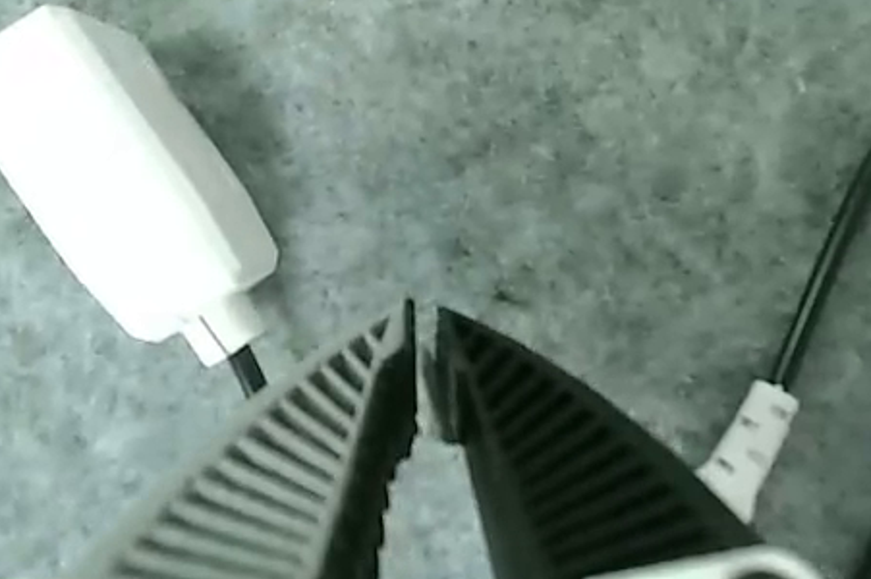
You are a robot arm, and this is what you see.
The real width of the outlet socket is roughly 2.9 centimeters.
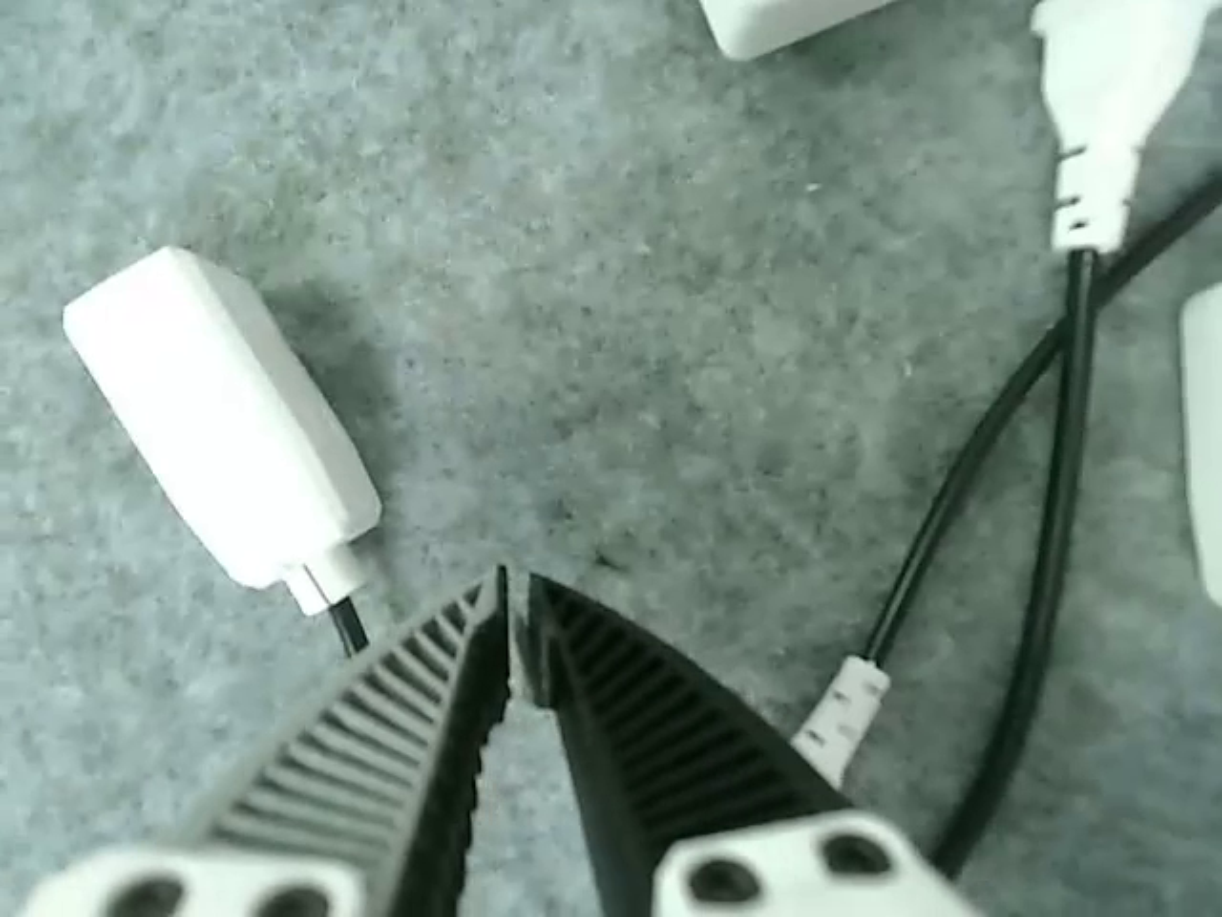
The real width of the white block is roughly 2.8 centimeters.
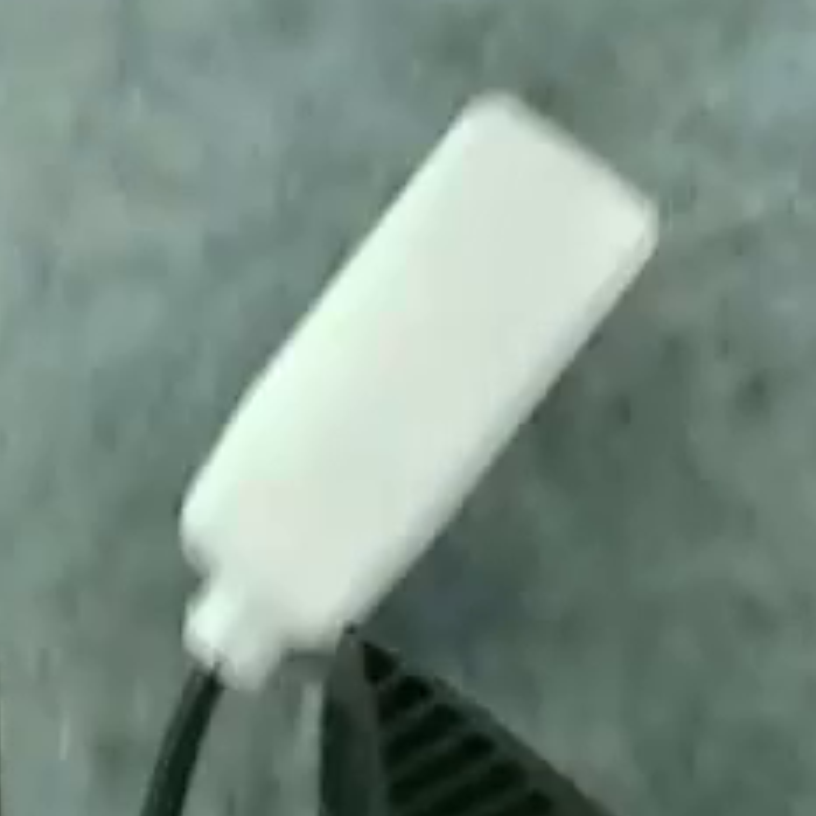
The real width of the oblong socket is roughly 2.1 centimeters.
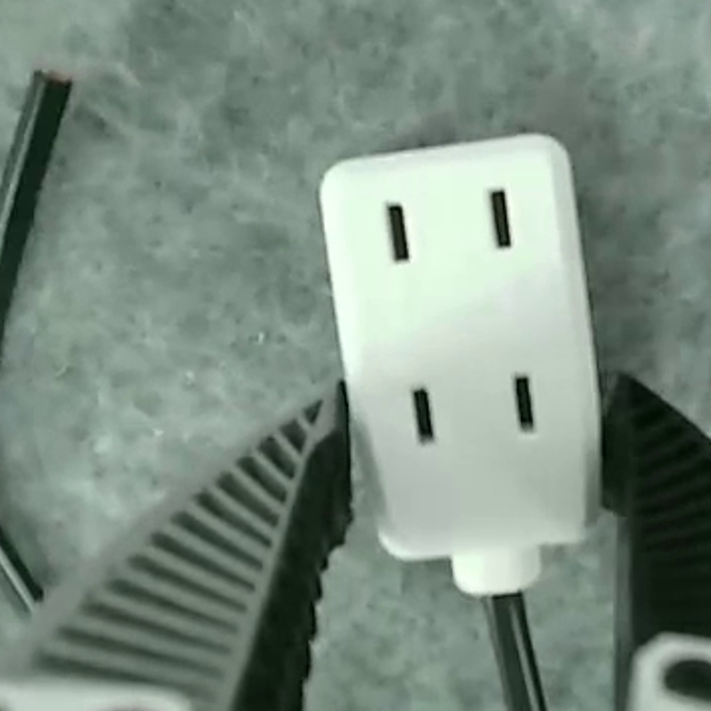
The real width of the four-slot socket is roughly 2.9 centimeters.
